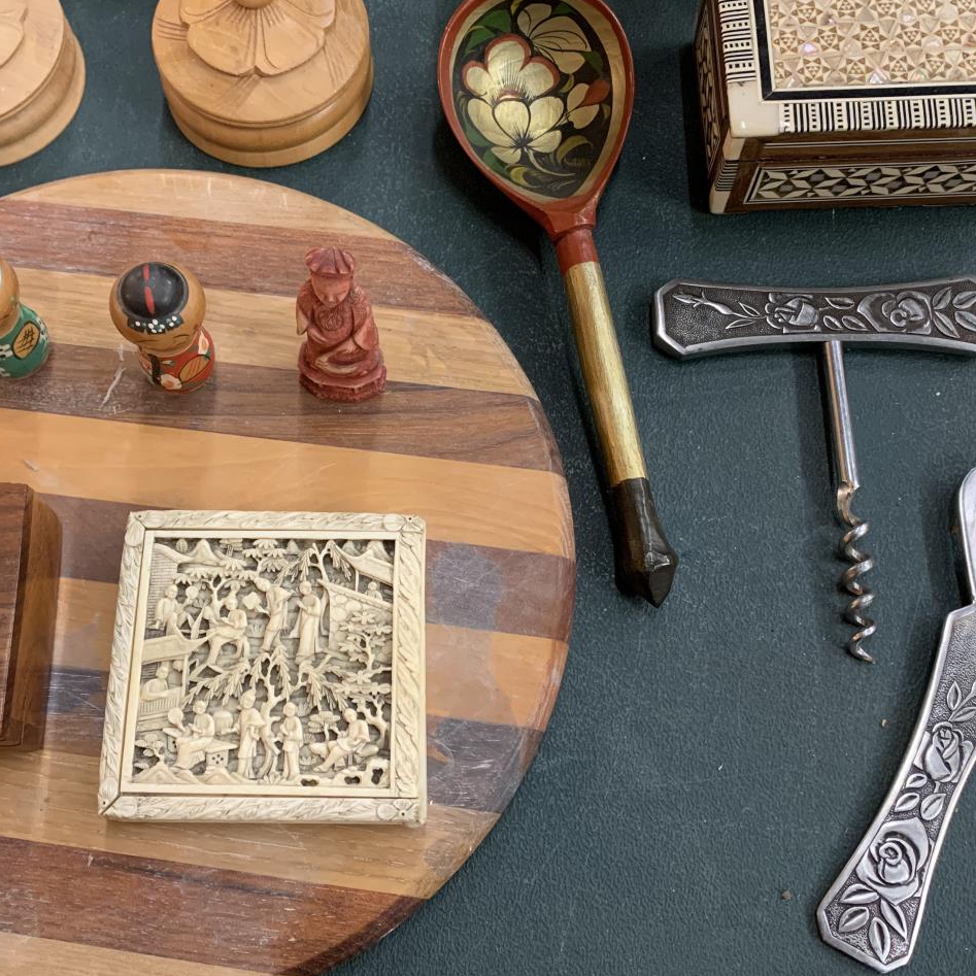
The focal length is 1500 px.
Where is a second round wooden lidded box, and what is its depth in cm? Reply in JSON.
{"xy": [264, 53], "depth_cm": 43.1}
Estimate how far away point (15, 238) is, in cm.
42.7
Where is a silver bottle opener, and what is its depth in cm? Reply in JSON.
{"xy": [972, 686], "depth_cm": 40.2}
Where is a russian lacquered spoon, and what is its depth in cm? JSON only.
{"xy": [559, 174], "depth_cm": 44.8}
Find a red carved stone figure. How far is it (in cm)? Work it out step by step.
Position in the image: (338, 332)
Opposite edges: (324, 250), (348, 402)
Apparent size = √((348 - 324)² + (402 - 250)²) = 154 px
Actual size ≈ 3.9 cm
Distance = focal length · actual size / apparent size = 1500 · 3.9 / 154 = 38.0 cm
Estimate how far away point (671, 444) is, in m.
0.437
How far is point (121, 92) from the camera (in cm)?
47.6
